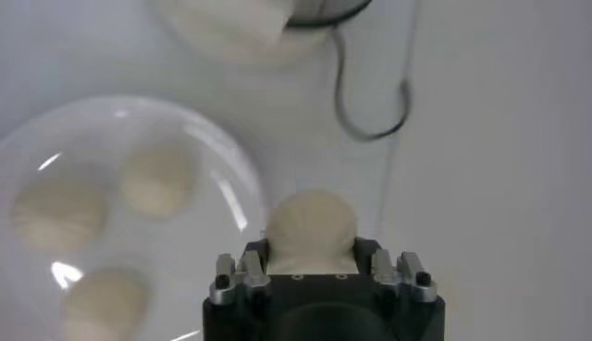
Q: Estimate depth: point column 138, row 235.
A: 37.1 centimeters
Q: Estimate depth: point column 557, row 119.
A: 74.2 centimeters
Q: Estimate depth: point column 284, row 131.
A: 45.7 centimeters
Q: Estimate depth: point column 226, row 60.
A: 41.4 centimeters
Q: Estimate depth: point column 154, row 202.
A: 37.7 centimeters
Q: Estimate depth: point column 423, row 93.
A: 57.2 centimeters
Q: Range to point column 275, row 111?
A: 45.1 centimeters
Q: Quick check: how far is point column 138, row 235 from point column 154, row 202?
A: 4.4 centimeters
